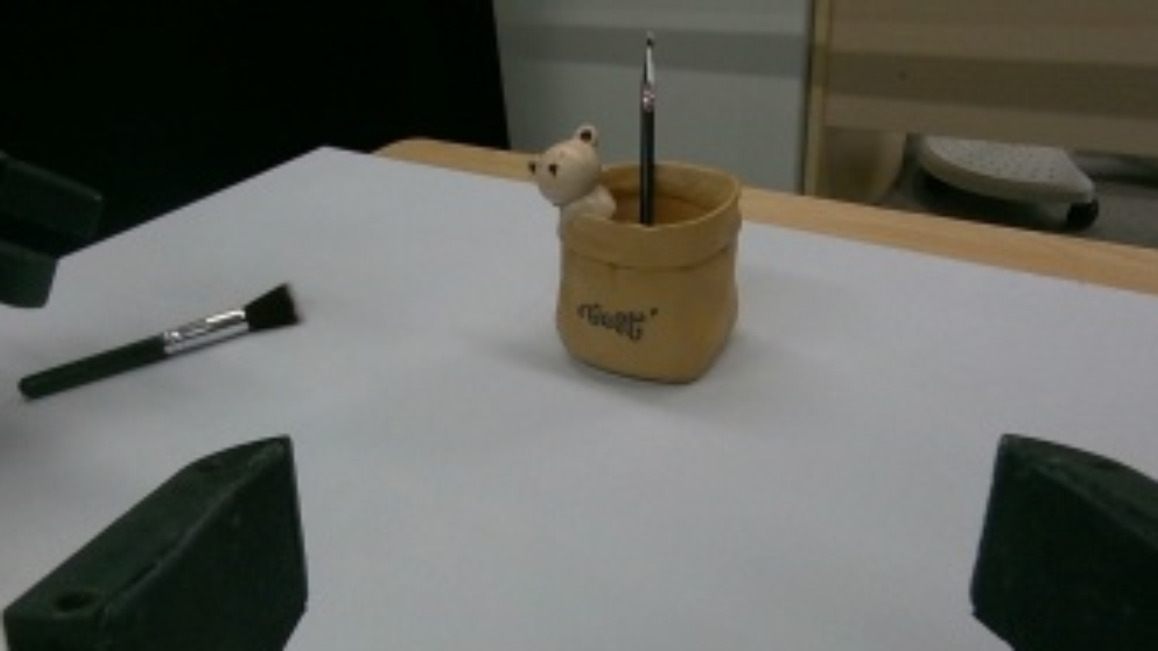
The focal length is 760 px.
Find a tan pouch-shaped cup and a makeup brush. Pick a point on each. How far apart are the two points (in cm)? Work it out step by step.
Tan pouch-shaped cup: pixel (648, 302), depth ≈ 31.7 cm
Makeup brush: pixel (267, 313), depth ≈ 42.6 cm
Gap in the image plane ≈ 20.2 cm
Depth gap = 42.6 − 31.7 = 10.9 cm
Distance = √(gap in the image plane² + depth gap²) = √(20.2² + 10.9²) = 23.0 cm
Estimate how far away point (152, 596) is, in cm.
6.4
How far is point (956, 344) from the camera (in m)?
0.344
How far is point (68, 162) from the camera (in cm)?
120.2
